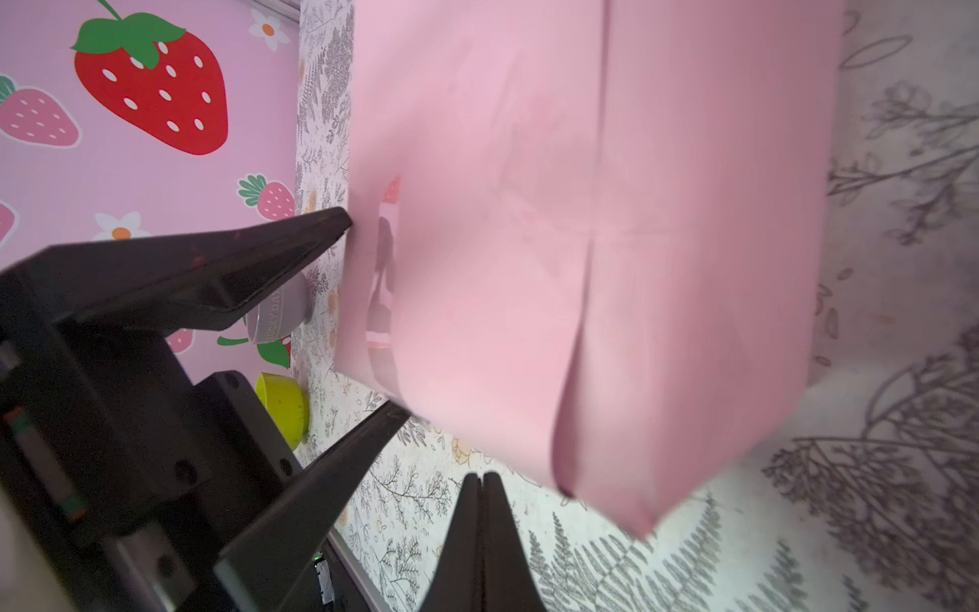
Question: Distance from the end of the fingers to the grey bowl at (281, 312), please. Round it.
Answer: 0.42 meters

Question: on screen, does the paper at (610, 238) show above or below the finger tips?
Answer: Above

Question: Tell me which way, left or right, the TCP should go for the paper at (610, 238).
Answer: Right

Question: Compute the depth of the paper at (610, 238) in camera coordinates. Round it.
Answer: 0.05 meters

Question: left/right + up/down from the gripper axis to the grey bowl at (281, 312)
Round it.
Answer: 0.25 meters to the left; 0.12 meters down

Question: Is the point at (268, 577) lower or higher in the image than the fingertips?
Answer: Lower

